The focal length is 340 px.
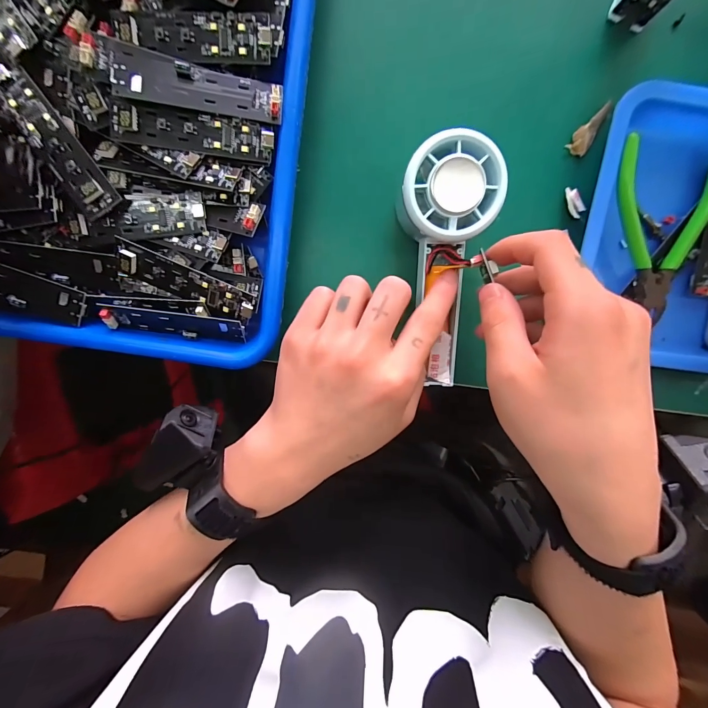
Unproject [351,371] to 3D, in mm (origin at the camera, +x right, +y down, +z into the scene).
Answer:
(-1, 9, 183)

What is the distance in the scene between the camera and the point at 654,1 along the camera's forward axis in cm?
21.6

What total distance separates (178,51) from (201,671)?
1.188ft

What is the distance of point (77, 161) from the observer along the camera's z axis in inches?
8.17

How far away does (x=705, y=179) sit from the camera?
0.237 m

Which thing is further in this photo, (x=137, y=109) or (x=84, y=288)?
(x=84, y=288)

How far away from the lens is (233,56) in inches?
7.89

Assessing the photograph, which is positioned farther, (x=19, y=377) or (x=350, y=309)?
(x=19, y=377)

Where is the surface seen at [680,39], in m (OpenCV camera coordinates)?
(0.223, -0.215, 0.235)

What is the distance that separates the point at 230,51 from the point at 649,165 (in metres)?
0.284

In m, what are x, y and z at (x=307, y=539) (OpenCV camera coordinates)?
(-0.044, 0.173, 0.322)

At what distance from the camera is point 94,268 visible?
0.745ft

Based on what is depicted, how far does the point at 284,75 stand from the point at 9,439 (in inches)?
22.26

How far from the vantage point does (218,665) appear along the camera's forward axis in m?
0.205

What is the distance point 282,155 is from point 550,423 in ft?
0.697

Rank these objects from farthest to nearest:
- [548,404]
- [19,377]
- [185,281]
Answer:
[19,377], [185,281], [548,404]

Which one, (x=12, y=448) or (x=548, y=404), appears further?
(x=12, y=448)

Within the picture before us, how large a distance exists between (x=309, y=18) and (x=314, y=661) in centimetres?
39.6

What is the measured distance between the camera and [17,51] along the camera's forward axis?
0.646ft

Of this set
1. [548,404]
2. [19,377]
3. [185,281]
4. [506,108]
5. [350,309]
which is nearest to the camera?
[548,404]

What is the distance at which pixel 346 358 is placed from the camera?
0.183 m

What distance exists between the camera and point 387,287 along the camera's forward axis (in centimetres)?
18.7

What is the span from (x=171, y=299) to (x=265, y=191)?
95mm
